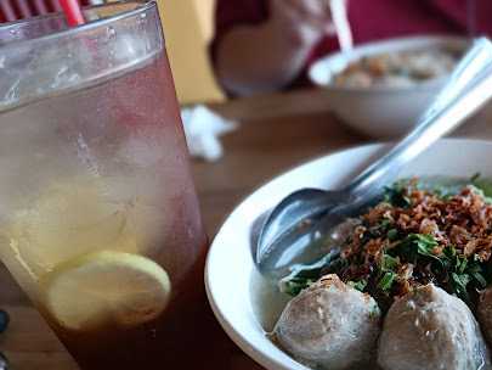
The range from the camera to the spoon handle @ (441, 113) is 38.9 centimetres.
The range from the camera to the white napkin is 52.8 centimetres.
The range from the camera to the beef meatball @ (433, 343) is 27.2 centimetres.
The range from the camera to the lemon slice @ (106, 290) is 29.8 centimetres.
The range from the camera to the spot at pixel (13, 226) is 29.1 centimetres.
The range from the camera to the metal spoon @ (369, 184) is 37.6 centimetres.
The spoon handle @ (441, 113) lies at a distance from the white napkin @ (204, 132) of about 19.7 centimetres.
